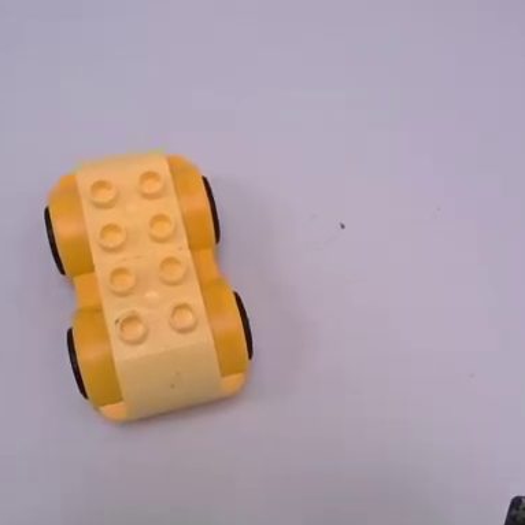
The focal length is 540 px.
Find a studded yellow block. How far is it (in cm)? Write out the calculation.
Position in the image: (161, 332)
Edge pixels: (119, 158), (174, 408)
Size in the image = √((174 − 119)² + (408 − 158)²) = 256 px
Physical size ≈ 8.6 cm
Distance from the camera = focal length × physical size / size in the image = 540 × 8.6 / 256 = 18.1 cm
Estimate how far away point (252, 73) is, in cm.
24.1
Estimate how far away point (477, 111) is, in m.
0.25
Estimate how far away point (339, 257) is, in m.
0.22
